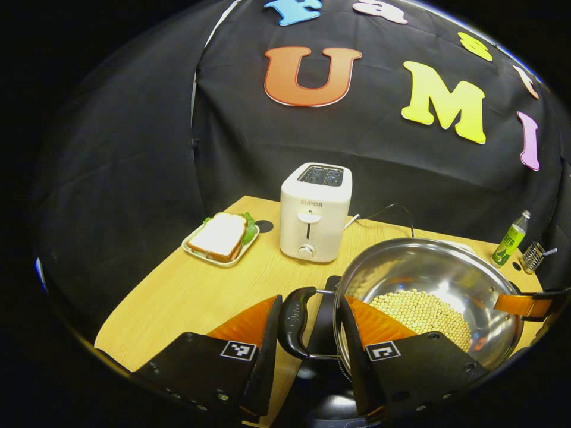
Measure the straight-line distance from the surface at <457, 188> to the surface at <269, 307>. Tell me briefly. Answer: My estimate is 0.681 meters.
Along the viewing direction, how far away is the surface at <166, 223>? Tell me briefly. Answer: Roughly 0.587 meters.
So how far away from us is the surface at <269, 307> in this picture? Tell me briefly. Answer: Roughly 0.122 meters from the viewpoint.
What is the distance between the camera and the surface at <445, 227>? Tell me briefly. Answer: Roughly 0.504 meters.
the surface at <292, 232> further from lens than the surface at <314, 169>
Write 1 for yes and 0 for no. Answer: 0
